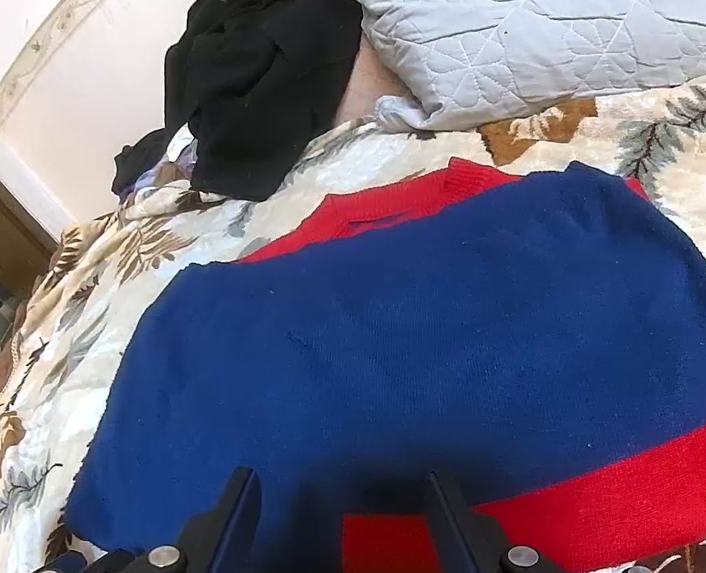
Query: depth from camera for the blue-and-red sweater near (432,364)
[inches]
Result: 7.2
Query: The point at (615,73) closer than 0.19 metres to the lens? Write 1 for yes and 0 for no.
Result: 0
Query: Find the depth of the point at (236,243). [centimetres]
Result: 42.7
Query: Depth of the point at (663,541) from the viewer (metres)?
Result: 0.096
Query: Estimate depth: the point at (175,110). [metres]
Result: 0.737
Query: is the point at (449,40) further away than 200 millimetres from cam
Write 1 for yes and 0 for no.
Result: 1
